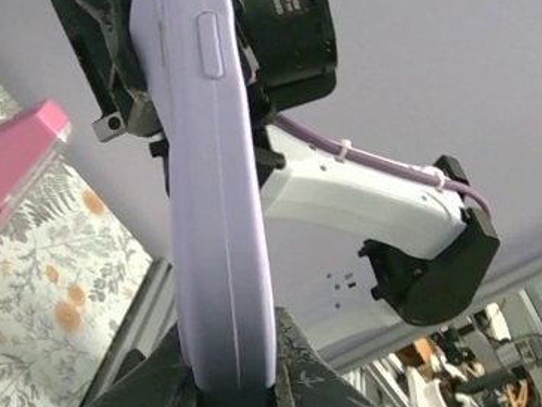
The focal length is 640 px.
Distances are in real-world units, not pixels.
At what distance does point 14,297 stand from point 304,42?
0.466 meters

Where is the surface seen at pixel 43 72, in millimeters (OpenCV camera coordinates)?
(-312, -179, 876)

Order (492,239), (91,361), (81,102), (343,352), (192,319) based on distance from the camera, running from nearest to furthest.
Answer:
(192,319) < (492,239) < (91,361) < (81,102) < (343,352)

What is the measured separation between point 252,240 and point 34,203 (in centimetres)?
74.5

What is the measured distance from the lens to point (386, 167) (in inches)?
19.27

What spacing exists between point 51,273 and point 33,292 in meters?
0.048

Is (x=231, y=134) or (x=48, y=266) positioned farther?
(x=48, y=266)

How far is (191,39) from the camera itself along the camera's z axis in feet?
0.375

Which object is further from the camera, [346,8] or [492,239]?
[346,8]

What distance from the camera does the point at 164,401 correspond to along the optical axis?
0.285 feet

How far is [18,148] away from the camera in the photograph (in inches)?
21.12

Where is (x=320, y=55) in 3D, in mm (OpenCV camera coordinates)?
(27, -82, 366)

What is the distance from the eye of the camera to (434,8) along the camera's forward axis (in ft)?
2.598

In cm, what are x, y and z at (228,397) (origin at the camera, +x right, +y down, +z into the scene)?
(-0.7, 3.0, 9.9)

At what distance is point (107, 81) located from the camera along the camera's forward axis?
28.5 cm

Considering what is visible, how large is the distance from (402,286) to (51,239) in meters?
0.445

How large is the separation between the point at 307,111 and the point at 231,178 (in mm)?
763

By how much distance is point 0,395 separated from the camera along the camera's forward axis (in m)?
0.586

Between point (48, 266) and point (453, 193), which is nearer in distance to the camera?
point (453, 193)

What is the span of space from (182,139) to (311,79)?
0.959 feet

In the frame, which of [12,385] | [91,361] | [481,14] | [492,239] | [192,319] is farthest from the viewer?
[481,14]

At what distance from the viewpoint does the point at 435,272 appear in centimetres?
53.2

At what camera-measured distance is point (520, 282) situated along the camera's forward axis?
0.905m
